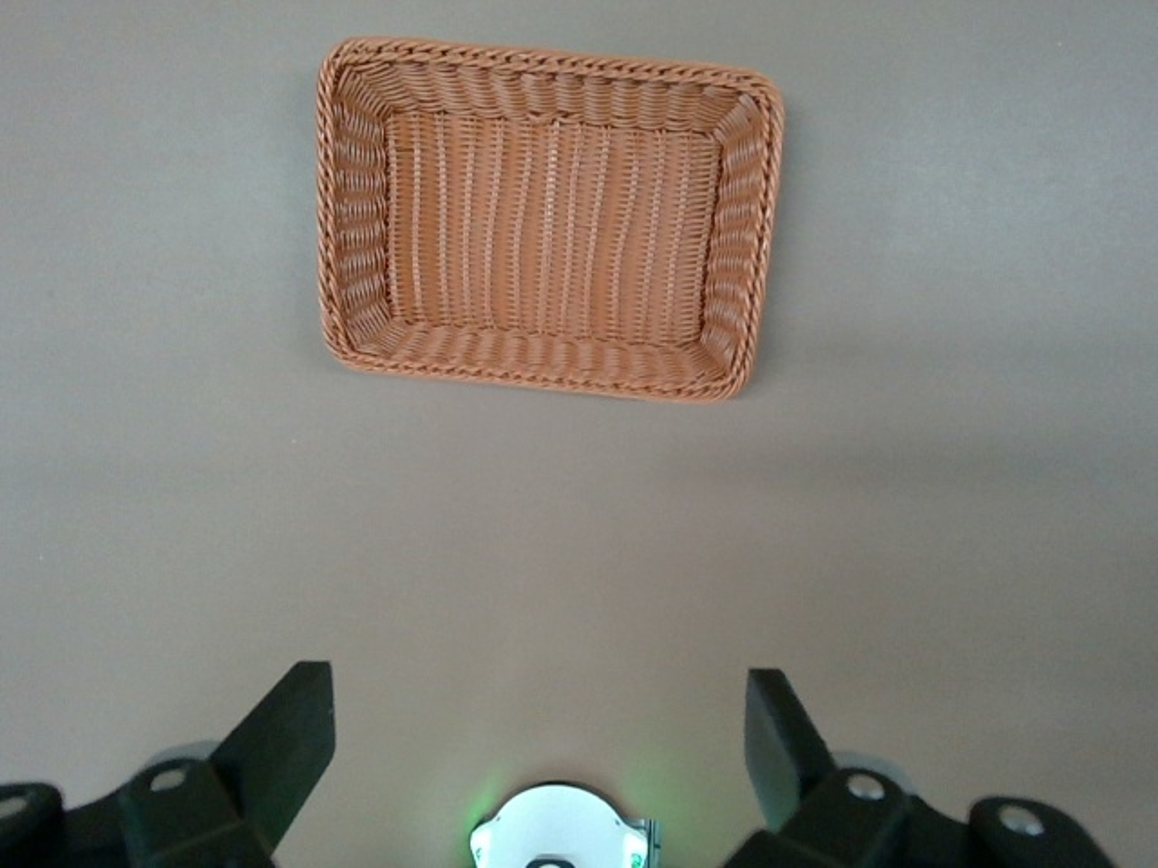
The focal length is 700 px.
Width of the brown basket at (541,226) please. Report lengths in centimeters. 24.4 cm
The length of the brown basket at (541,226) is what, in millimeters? 344 mm
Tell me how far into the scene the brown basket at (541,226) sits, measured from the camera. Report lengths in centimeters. 58.6 cm
